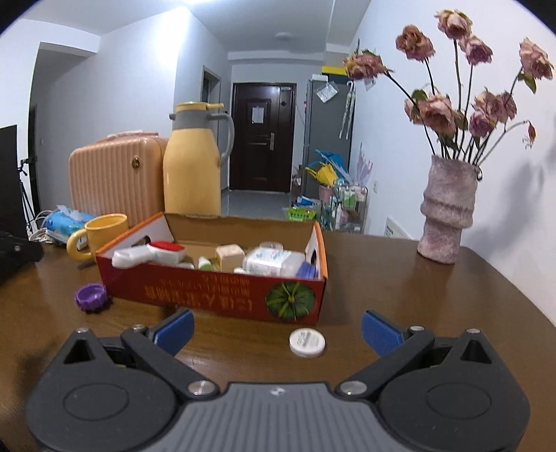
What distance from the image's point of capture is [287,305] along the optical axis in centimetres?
31.0

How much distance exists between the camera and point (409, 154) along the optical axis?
1.208 m

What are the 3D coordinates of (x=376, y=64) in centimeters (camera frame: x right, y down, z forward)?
(16.7, -32.1, 33.5)

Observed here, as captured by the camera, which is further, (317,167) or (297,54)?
(297,54)

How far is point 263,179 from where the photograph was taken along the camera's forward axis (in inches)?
185.94

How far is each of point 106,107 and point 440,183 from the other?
353.9 cm

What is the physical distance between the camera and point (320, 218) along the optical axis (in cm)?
273.1

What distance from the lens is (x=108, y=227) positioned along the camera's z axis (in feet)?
1.350

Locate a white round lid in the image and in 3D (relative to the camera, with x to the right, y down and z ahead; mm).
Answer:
[308, 342], at (33, 104, 280)

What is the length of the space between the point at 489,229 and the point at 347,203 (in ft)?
4.691

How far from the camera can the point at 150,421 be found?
0.040 m

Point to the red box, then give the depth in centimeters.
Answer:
[215, 296], 31.4 centimeters

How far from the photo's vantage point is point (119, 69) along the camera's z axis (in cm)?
214.0

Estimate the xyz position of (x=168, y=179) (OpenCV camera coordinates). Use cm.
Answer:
(-25.3, -16.4, 54.0)

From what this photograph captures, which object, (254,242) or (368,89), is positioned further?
(368,89)

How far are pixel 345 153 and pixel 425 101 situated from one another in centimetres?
274.0

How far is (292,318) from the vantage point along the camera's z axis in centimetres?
31.8

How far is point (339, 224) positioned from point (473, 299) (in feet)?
5.802

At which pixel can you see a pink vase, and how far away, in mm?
(447, 216), 475 mm

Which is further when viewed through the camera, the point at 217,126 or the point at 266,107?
the point at 266,107
